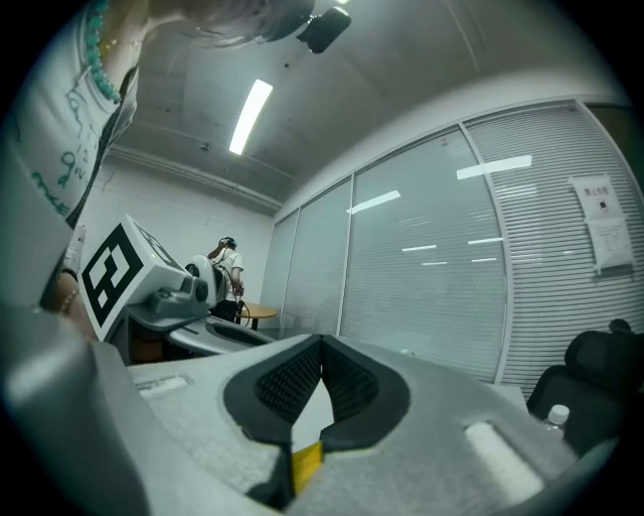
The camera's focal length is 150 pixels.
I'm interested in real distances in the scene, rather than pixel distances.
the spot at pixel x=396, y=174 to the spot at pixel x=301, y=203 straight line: 1.64 meters
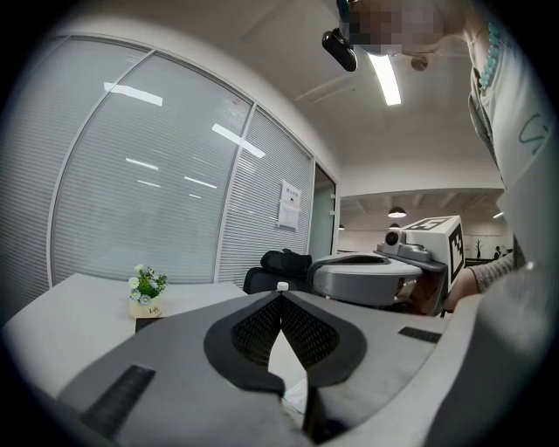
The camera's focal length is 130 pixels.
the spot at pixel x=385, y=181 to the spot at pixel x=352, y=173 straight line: 0.69 meters
